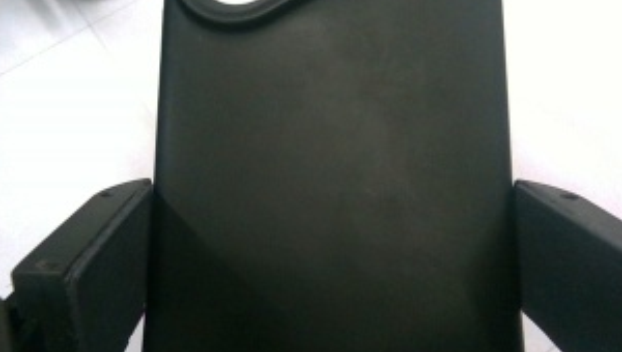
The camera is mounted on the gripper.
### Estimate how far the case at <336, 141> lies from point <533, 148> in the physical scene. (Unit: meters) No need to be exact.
Looks like 0.17 m.

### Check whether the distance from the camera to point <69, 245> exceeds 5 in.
Nope

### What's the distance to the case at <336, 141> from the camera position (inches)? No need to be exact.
Approximately 3 in.

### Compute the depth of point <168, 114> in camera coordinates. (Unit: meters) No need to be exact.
Looks like 0.08 m.

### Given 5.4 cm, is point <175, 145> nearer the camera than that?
Nope

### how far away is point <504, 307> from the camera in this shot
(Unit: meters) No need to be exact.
About 0.08 m from the camera.

